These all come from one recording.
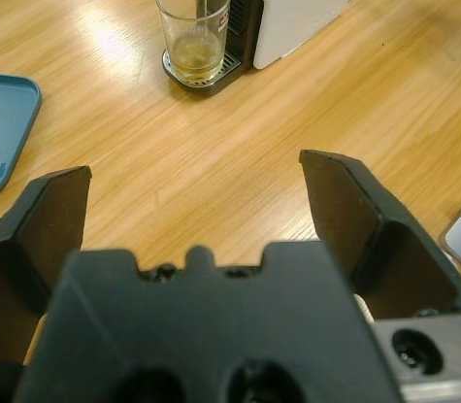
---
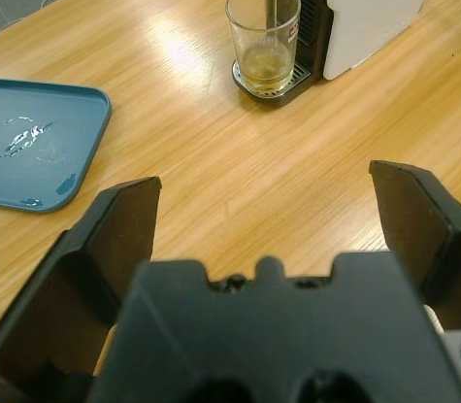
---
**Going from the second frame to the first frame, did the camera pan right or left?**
right

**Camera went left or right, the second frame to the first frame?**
right

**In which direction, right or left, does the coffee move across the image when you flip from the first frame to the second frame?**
right

